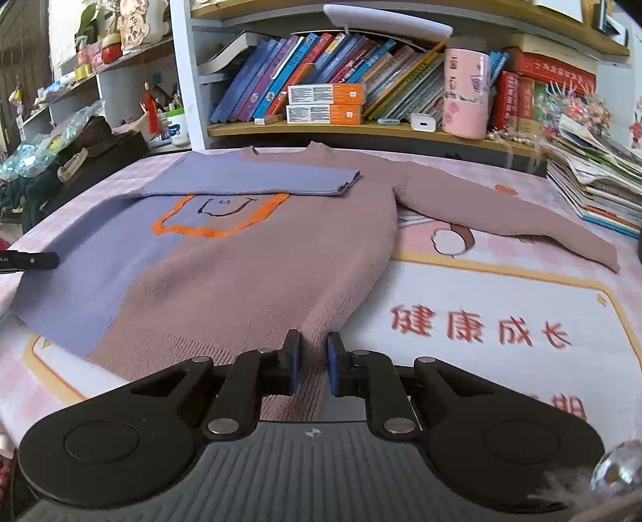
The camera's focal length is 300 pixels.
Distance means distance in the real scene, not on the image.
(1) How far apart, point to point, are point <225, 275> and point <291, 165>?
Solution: 25.3 cm
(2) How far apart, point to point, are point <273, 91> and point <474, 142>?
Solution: 42.3 cm
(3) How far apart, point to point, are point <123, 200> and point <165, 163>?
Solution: 23.6 cm
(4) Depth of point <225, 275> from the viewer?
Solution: 19.7 cm
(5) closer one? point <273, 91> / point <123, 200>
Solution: point <123, 200>
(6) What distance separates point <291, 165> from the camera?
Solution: 40.1 cm
